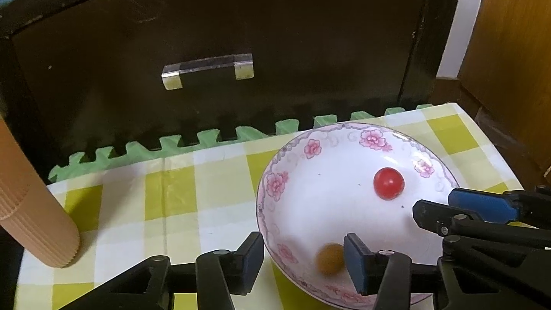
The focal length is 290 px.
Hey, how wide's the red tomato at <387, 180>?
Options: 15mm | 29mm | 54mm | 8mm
29mm
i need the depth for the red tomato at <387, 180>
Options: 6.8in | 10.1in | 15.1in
10.1in
